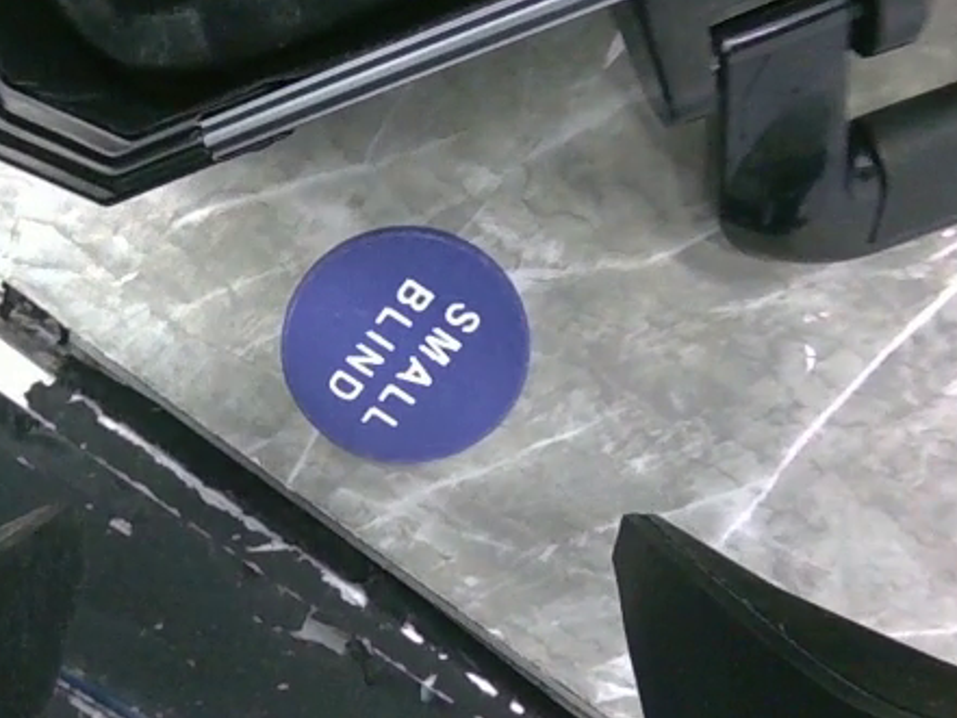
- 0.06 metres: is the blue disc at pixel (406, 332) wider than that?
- no
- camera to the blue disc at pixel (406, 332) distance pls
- 180 millimetres
